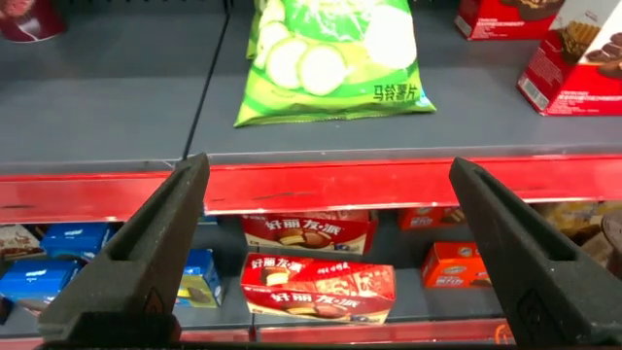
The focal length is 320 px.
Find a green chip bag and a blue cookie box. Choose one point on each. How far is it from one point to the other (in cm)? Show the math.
Green chip bag: at (335, 66), depth ≈ 25.1 cm
Blue cookie box: at (35, 278), depth ≈ 48.2 cm
Offset in the image plane ≈ 50.2 cm
Depth offset = 48.2 - 25.1 = 23.1 cm
Distance = sqrt(offset in the image plane^2 + depth offset^2) = sqrt(50.2^2 + 23.1^2) = 55.3 cm
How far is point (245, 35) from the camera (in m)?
0.399
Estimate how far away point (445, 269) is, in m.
0.560
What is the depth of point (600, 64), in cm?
24.6
